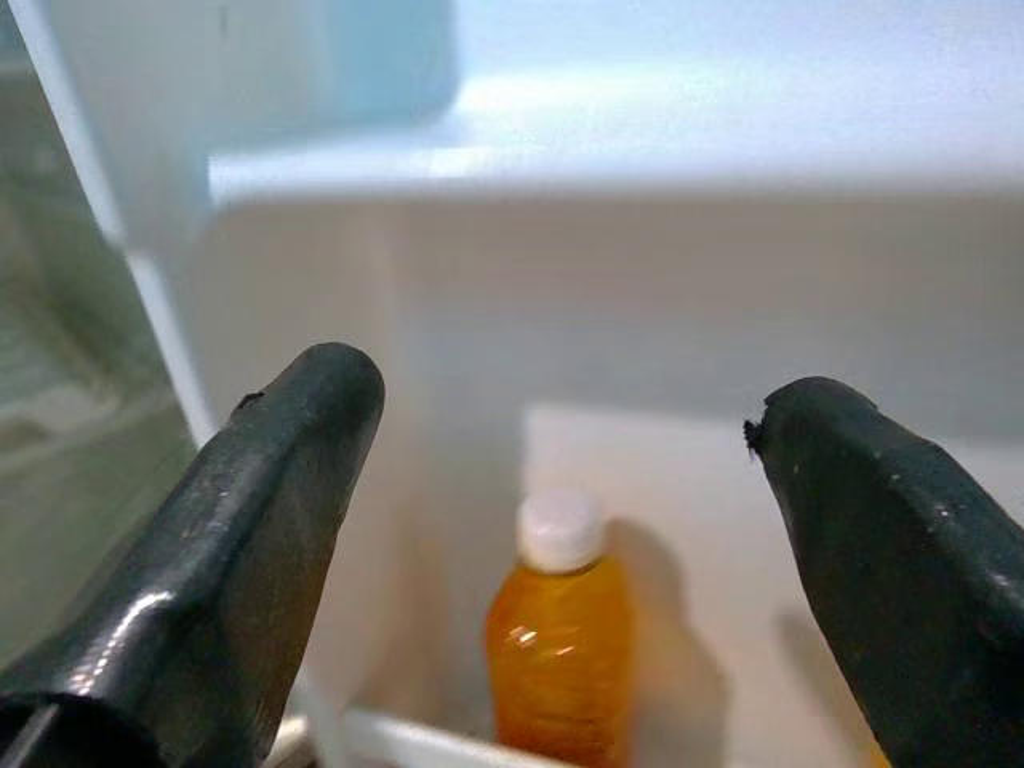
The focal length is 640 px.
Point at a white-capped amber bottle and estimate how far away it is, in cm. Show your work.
Pixel: (560, 620)
Endpoints: (487, 630), (632, 630)
Size in the image = 632 − 487 = 145 px
Real size ≈ 5.7 cm
Distance = focal length × real size ÷ size in the image = 640 × 5.7 ÷ 145 = 25.2 cm
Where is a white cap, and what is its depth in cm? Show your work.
Pixel: (560, 520)
Endpoints: (519, 532), (604, 532)
Size in the image = 604 − 519 = 85 px
Real size ≈ 3.2 cm
Distance = focal length × real size ÷ size in the image = 640 × 3.2 ÷ 85 = 24.1 cm
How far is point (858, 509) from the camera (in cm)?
7.5
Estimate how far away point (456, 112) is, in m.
0.202
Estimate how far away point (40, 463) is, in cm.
34.9
